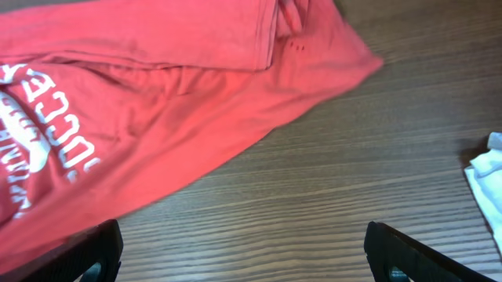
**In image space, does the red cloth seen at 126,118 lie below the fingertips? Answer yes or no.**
No

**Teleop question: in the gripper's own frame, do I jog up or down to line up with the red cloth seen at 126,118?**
down

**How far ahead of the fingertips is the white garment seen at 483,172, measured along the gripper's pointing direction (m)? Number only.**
0.136

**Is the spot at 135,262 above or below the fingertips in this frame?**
Below

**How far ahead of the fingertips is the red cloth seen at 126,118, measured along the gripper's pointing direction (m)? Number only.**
0.213

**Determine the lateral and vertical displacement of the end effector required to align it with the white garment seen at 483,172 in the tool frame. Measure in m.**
0.223 to the right, then 0.057 down

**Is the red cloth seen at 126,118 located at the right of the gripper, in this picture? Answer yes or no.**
No

